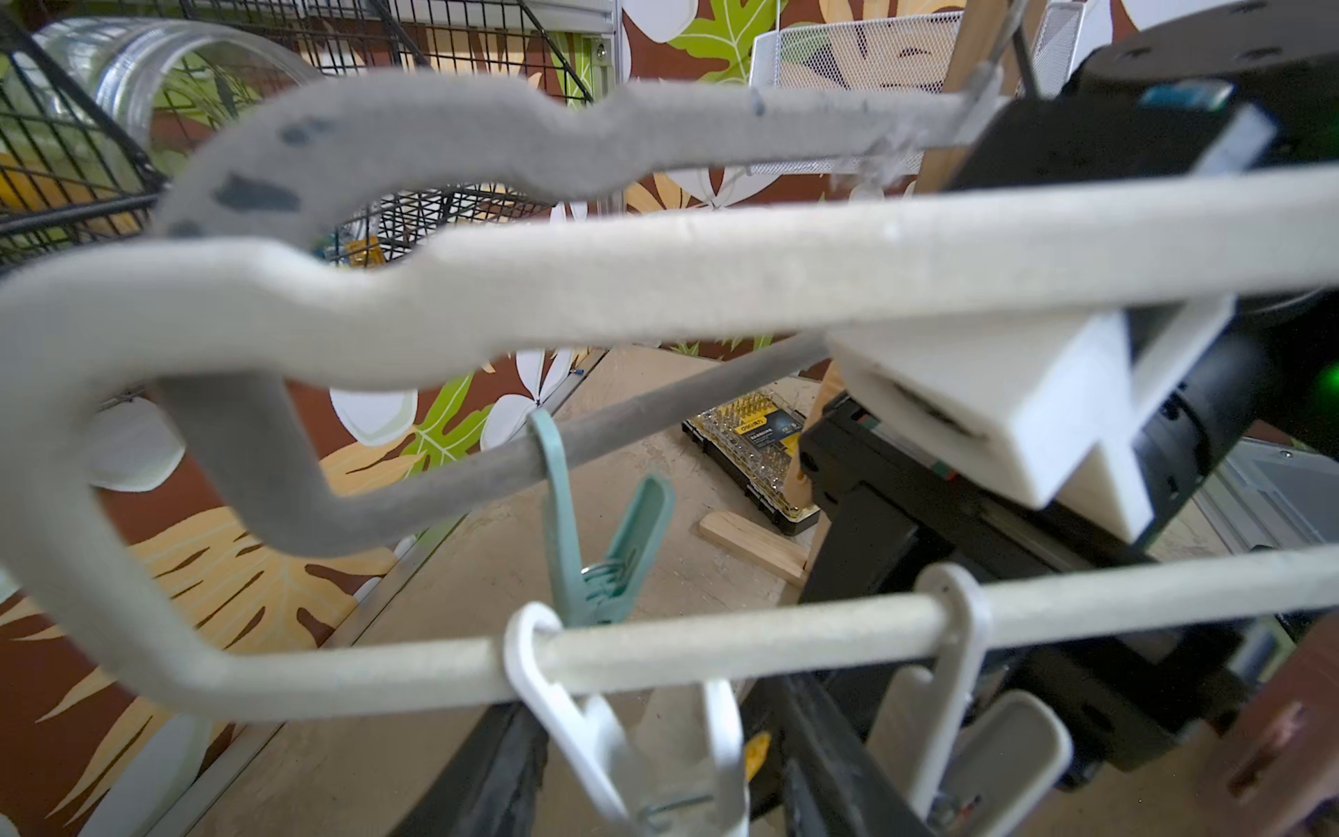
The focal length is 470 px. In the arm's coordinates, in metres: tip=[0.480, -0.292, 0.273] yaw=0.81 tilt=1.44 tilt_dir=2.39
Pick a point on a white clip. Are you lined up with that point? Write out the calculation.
White clip: pixel (611, 768)
Spot straight below the gripper: (665, 676)
Offset right in the image ≈ -0.009 m
Offset up in the image ≈ -0.017 m
Image right, in the arm's axes = (cos(yaw), sin(yaw)) = (cos(0.81), sin(0.81)) = (0.689, 0.724)
Image up, in the arm's axes = (-sin(yaw), cos(yaw)) = (-0.724, 0.689)
Move = offset right × image right + offset up × image up = -0.009 × (0.689, 0.724) + (-0.017) × (-0.724, 0.689) = (0.006, -0.018) m
New position = tip + move = (0.480, -0.292) + (0.006, -0.018) = (0.486, -0.310) m
Distance to move = √(0.006² + (-0.018)²) = 0.019 m
Lined up (within 0.02 m)? 0.019 < 0.02, so yes
